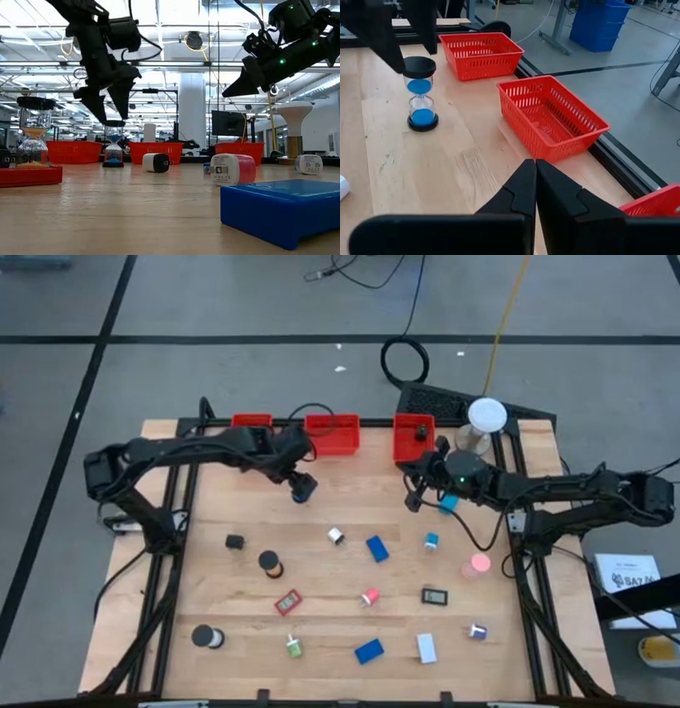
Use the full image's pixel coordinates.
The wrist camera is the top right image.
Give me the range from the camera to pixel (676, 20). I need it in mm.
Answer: 4403 mm
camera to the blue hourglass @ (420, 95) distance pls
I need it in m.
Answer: 0.314 m
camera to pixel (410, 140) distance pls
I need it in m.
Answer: 0.326 m
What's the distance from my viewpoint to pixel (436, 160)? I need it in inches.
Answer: 12.0 in
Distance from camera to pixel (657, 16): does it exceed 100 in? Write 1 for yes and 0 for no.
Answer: 1
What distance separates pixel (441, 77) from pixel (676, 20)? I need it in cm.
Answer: 555.5 cm
